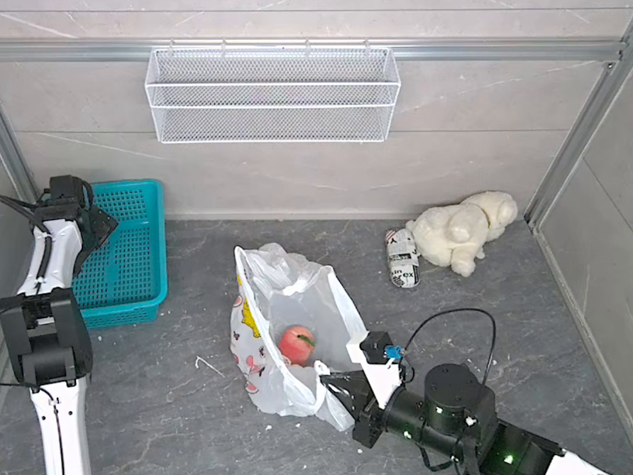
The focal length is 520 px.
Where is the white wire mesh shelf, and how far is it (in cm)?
(336, 82), 93.8 cm
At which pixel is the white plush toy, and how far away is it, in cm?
(450, 236), 106.0 cm
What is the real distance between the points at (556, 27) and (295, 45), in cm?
46.7
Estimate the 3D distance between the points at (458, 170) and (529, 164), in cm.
16.0
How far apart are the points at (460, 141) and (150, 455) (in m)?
0.879
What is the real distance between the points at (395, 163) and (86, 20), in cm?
67.9
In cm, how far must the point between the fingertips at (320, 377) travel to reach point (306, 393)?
4.4
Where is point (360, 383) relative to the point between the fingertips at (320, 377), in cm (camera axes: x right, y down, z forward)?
4.0, -1.2, -8.5
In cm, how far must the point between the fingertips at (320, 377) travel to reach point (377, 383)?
10.9
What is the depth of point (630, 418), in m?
0.972
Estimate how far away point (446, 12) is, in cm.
89.1
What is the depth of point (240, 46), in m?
0.913
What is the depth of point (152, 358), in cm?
100.0
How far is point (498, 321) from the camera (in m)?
1.058
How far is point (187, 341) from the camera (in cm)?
102.7
